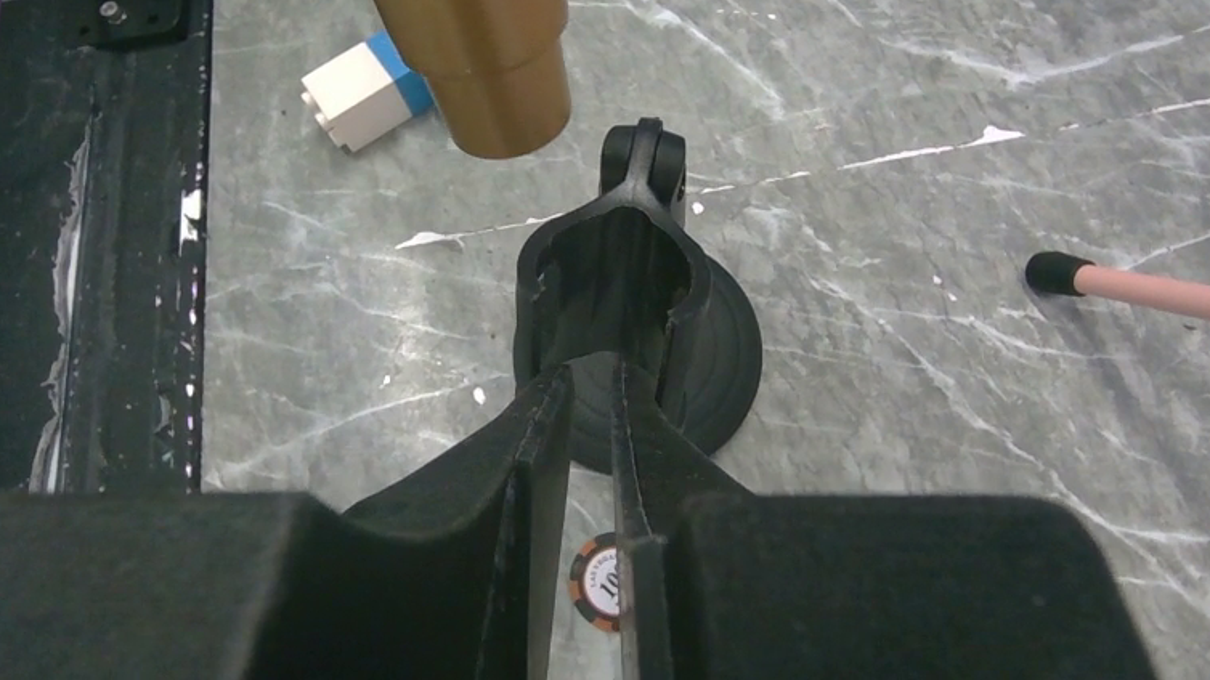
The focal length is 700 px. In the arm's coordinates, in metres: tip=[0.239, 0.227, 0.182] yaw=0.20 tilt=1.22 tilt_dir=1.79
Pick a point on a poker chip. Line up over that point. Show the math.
Poker chip: pixel (594, 578)
Where the gripper would land: (620, 471)
Error right in the picture ≈ -0.011 m
Error up in the picture ≈ -0.045 m
Picture right, in the arm's axes = (cos(yaw), sin(yaw)) = (cos(0.20), sin(0.20)) = (0.980, 0.199)
Picture up, in the arm's axes = (-sin(yaw), cos(yaw)) = (-0.199, 0.980)
Move = error right · picture right + error up · picture up = -0.011 · (0.980, 0.199) + (-0.045) · (-0.199, 0.980) = (-0.002, -0.046) m
Target = tip + move = (0.239, 0.227) + (-0.002, -0.046) = (0.237, 0.181) m
Length of the move = √((-0.002)² + (-0.046)²) = 0.046 m
Lined up before moving (within 0.02 m)? 0.046 ≥ 0.02, so no
